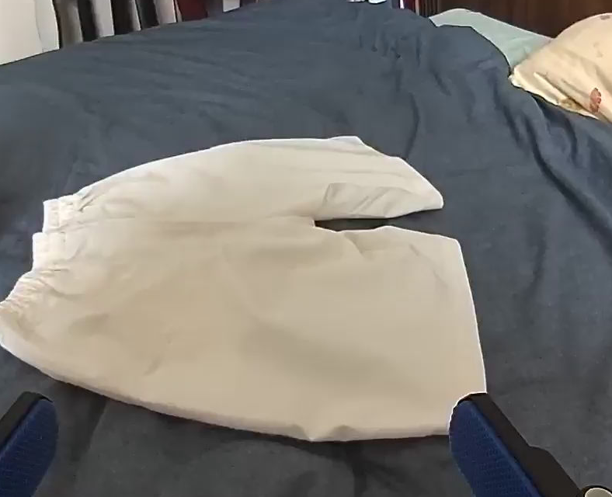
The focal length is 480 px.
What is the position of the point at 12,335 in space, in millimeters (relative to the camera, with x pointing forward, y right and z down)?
(311, -222, 67)

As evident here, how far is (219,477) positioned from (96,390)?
0.103 m

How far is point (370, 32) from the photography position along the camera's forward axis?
1.078 m

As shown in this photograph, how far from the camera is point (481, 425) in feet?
0.299

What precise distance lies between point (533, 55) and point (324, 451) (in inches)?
31.44

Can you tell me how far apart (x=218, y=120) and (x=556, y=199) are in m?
0.498

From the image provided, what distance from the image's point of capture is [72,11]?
168.9 centimetres

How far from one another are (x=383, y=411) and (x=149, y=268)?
0.224 metres

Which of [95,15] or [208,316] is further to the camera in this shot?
[95,15]

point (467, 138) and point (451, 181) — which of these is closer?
point (451, 181)

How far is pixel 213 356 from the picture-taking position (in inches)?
11.87

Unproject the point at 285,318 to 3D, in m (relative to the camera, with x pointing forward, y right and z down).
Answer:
(0.324, -0.014, 0.048)

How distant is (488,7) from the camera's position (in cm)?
133.0

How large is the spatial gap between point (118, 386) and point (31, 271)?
0.218 m

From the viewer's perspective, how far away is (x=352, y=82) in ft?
2.760

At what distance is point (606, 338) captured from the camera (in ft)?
0.986

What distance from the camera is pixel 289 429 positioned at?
0.861 ft

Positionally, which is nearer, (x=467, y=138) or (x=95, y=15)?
(x=467, y=138)

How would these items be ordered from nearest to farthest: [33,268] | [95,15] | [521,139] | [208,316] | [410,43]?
[208,316] < [33,268] < [521,139] < [410,43] < [95,15]

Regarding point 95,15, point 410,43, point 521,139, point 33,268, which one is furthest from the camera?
point 95,15

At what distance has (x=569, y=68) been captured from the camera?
662mm

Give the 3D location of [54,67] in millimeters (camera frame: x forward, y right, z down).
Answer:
(1163, -704, -522)

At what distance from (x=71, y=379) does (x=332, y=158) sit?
1.273 ft
